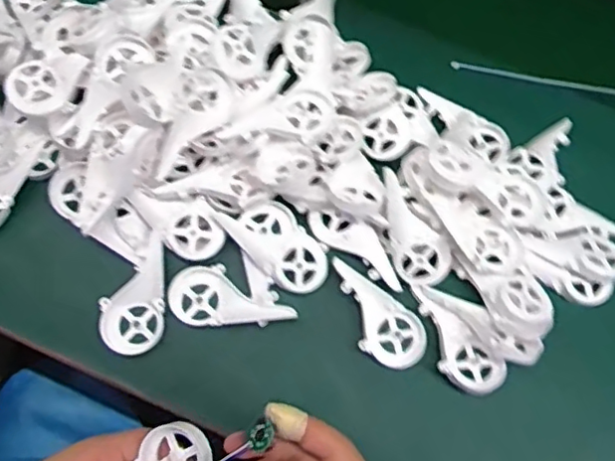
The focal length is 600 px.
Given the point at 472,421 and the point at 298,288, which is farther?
the point at 472,421

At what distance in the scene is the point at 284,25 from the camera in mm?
509

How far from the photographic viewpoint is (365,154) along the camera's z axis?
49.6cm

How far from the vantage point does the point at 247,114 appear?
18.65 inches

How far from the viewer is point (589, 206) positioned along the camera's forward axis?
517mm

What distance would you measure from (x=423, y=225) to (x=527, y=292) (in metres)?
0.096

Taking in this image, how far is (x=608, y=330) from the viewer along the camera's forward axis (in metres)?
0.505

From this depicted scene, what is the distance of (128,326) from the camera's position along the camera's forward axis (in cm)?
45.3

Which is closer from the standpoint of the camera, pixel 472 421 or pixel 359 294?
pixel 359 294

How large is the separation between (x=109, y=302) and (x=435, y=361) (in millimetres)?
247

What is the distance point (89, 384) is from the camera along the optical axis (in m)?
0.633

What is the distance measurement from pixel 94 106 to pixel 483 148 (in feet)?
1.045

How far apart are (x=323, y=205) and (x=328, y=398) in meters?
0.151

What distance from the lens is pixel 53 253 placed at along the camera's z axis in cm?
46.8

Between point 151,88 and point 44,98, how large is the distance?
8.4cm

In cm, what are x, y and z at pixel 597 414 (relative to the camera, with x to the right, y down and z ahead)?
(23.4, 14.9, 48.5)

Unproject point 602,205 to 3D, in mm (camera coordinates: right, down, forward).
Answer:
(254, -22, 518)

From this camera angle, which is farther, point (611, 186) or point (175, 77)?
point (611, 186)

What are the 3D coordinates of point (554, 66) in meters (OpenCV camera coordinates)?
(0.240, -0.160, 0.584)

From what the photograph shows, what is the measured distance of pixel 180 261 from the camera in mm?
465
